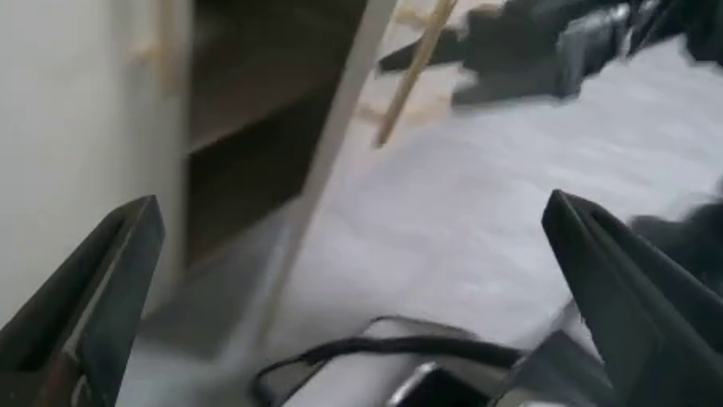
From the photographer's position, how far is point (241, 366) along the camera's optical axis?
827 millimetres

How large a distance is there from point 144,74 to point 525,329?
3.052 ft

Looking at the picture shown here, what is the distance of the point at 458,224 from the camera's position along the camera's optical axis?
3.774 feet

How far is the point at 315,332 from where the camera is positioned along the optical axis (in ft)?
2.922

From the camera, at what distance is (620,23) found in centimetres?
37.2

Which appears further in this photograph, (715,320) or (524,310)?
(524,310)

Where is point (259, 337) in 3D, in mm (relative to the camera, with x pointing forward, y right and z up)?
(858, -174, -227)

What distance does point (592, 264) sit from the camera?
108mm

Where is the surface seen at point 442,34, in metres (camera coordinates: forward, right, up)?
(0.392, 0.058, 0.123)

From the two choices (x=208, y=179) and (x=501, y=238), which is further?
(x=501, y=238)

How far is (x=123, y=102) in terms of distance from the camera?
0.388m

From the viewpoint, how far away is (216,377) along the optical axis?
80.5 cm

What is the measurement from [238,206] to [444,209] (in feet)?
1.631

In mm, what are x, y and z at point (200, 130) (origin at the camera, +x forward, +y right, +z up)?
(576, -182, 82)

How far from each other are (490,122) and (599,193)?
0.337 m

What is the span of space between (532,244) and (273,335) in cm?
65.5

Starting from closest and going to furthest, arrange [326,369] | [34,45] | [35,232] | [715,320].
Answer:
1. [715,320]
2. [34,45]
3. [35,232]
4. [326,369]

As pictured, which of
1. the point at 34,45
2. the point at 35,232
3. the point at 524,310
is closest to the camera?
the point at 34,45

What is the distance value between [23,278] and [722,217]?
669 mm

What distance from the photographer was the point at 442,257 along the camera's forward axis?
1085 mm

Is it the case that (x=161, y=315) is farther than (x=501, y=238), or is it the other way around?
(x=501, y=238)

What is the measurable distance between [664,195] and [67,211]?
152.2 cm

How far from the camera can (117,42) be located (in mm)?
344
